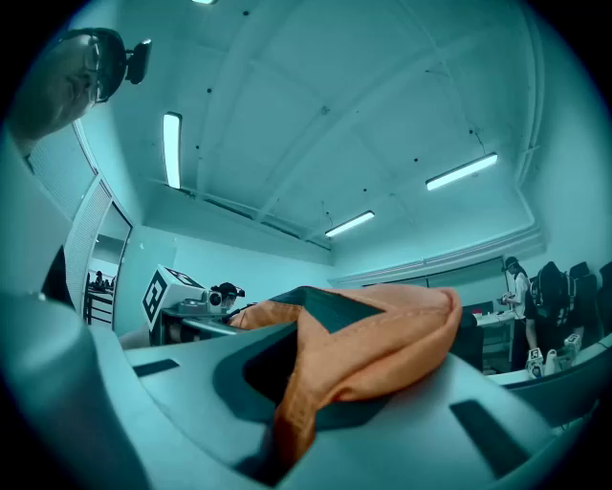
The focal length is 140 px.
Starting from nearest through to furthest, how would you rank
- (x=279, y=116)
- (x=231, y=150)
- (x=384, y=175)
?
1. (x=279, y=116)
2. (x=231, y=150)
3. (x=384, y=175)

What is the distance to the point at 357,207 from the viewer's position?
320.6cm

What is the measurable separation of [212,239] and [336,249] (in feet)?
11.855

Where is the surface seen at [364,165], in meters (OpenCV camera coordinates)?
(0.968, -1.419, 2.211)

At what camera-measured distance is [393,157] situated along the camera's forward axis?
1.978 metres

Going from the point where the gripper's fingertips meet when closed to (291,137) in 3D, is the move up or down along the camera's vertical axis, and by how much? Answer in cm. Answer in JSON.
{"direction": "up", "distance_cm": 167.8}

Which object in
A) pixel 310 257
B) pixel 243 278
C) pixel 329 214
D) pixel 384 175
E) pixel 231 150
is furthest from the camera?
pixel 310 257

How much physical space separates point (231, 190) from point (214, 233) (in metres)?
1.003

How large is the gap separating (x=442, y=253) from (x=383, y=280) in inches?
69.64

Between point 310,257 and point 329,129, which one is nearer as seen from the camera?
point 329,129

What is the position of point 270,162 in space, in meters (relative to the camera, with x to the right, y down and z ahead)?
(-0.663, -1.464, 2.238)

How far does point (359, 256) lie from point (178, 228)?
4.500 meters

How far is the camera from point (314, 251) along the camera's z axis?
14.704 ft

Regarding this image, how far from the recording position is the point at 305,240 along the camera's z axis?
4.397 m

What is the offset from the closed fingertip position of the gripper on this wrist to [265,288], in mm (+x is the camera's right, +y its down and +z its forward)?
(-946, 856, 2942)

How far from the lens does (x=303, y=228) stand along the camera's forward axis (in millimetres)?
4151

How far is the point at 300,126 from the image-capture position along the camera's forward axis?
1.677 meters

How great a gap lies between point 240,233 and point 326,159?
2403 millimetres

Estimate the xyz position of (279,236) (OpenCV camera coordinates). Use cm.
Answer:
(-78.3, -28.1, 385.7)

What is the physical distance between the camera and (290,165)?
2.277 meters

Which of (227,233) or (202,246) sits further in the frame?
(227,233)

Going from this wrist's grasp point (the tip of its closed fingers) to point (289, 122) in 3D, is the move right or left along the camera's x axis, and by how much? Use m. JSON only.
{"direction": "left", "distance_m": 0.259}

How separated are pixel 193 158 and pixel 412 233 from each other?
193.40 inches

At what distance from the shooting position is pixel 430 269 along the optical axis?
2766 mm

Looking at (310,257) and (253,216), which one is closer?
(253,216)

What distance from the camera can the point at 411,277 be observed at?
3116mm

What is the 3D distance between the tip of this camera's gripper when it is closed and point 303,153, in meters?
2.443
